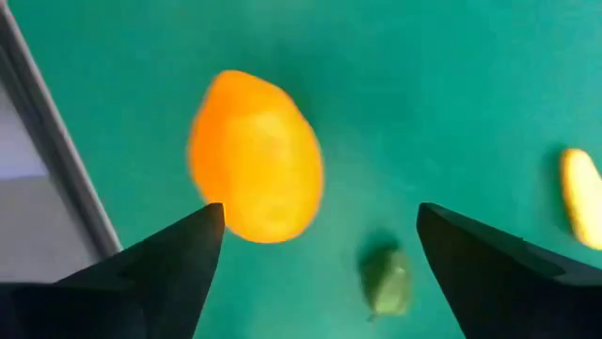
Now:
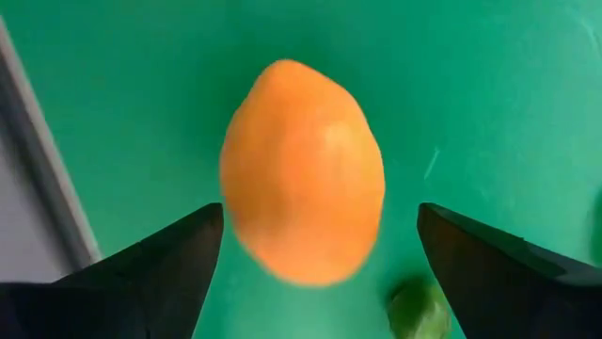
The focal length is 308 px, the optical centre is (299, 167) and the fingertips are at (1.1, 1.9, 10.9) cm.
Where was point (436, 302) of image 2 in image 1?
[397, 265]
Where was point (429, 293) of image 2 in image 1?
[393, 258]
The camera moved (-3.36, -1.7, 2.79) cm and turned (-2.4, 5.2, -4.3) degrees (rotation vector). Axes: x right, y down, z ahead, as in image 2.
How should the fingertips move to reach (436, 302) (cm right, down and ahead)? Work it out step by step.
Match in image 1: (397, 265)
Lens distortion: small
With the camera's turn undone = (397, 265) rotated by (2.4, -5.2, 4.3) degrees = (359, 255)
Shift in x = 359 - 436 = -77 px
Pixels from centre = 359 - 299 = 60 px
Depth = (focal length · move right - pixels from centre · move ahead) / shift = (308 · (-3.36) - 60 · 2.79) / (-77) = (-1034.88 - 167.4) / (-77) = -1202.28 / (-77) = 15.6 cm
Right of the camera ≈ 7.1 cm
Down from the camera ≈ 6.9 cm
From the fingertips = (right, down, depth) - fingertips = (7.1, 6.9, 15.6) - (1.1, 1.9, 10.9) = (6.0, 5.0, 4.7) cm
Between the fingers? no
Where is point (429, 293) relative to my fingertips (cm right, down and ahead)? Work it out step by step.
Match in image 1: (393, 258)
Lens distortion: small
With the camera's turn undone = (393, 258) rotated by (2.4, -5.2, 4.3) degrees = (356, 248)
Shift in x = 356 - 429 = -73 px
Pixels from centre = 356 - 299 = 57 px
Depth = (focal length · move right - pixels from centre · move ahead) / shift = (308 · (-3.36) - 57 · 2.79) / (-73) = (-1034.88 - 159.03) / (-73) = -1193.91 / (-73) = 16.4 cm
Right of the camera = (x - centre x) · depth / focal length = (429 - 299) · 16.4 / 308 = 6.9 cm
Down from the camera = (y - centre y) · depth / focal length = (293 - 167) · 16.4 / 308 = 6.7 cm
From the fingertips = (right, down, depth) - fingertips = (6.9, 6.7, 16.4) - (1.1, 1.9, 10.9) = (5.8, 4.8, 5.5) cm
Between the fingers? no
